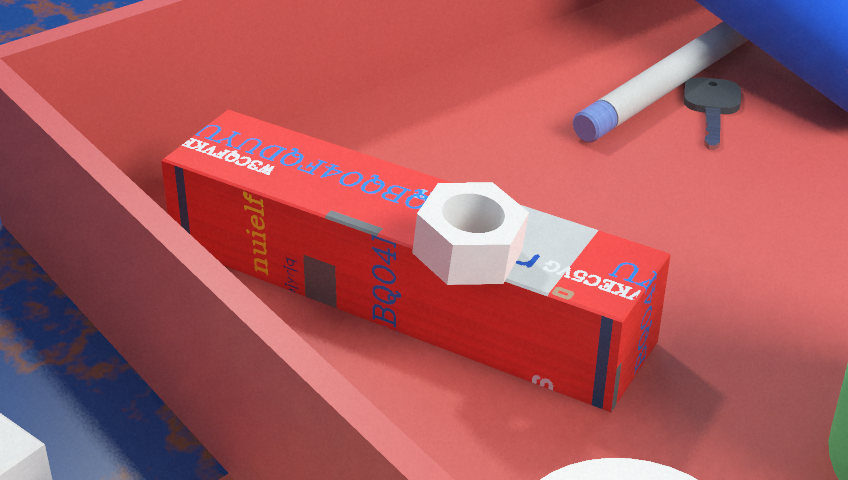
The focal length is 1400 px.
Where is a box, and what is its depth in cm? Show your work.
Position in the image: (368, 268)
Endpoints: (163, 177), (657, 338)
Apparent span = √((657 − 163)² + (338 − 177)²) = 520 px
True span ≈ 18.8 cm
Distance from the camera = focal length × true span ÷ apparent span = 1400 × 18.8 ÷ 520 = 50.6 cm
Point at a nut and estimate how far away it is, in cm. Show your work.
Position in the image: (467, 249)
Endpoints: (415, 227), (523, 240)
Apparent span = √((523 − 415)² + (240 − 227)²) = 109 px
True span ≈ 3.5 cm
Distance from the camera = focal length × true span ÷ apparent span = 1400 × 3.5 ÷ 109 = 45.0 cm
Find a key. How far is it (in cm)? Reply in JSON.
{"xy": [712, 103], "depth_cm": 61.6}
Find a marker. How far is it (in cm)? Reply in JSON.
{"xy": [655, 82], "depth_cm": 61.1}
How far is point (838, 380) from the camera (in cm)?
47.8
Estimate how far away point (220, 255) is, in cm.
52.2
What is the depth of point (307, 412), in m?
0.375
